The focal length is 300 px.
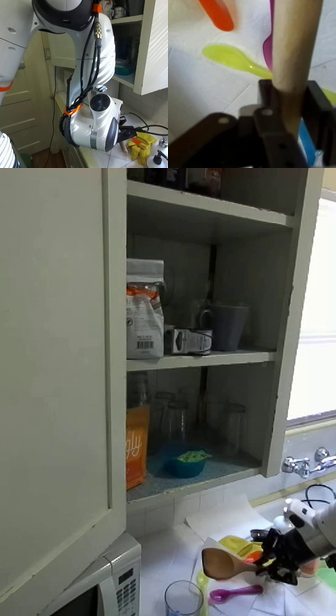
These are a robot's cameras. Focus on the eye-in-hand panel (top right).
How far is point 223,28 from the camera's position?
309 millimetres

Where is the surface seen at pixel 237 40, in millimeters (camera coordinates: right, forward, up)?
(-16, 327, 48)

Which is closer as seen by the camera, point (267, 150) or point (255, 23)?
point (267, 150)

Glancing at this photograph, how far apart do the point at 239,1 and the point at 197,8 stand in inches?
1.60

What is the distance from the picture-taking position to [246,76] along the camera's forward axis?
0.37 m

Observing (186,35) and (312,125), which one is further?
(186,35)

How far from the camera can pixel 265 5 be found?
0.28 metres

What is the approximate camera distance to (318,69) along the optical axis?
1.024 ft

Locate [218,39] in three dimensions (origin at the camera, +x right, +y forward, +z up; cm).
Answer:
(-3.8, 33.4, 5.0)

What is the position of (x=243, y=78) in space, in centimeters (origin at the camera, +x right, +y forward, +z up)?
(-1.1, 37.7, 0.7)

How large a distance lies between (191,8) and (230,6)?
0.126 ft

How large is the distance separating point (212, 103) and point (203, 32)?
0.15 m

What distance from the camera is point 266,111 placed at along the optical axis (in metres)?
0.13

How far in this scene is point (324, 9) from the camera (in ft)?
0.83

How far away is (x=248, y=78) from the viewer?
1.216 feet

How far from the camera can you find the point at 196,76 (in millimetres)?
415

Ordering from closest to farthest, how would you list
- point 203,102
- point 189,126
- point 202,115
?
point 203,102, point 202,115, point 189,126

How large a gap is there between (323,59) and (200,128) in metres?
0.21

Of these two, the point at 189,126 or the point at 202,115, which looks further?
the point at 189,126

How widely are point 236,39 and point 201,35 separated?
4.2 cm

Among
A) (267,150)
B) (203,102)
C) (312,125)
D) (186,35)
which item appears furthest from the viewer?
(203,102)

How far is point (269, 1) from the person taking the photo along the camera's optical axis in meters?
0.27

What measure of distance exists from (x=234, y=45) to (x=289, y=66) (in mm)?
197
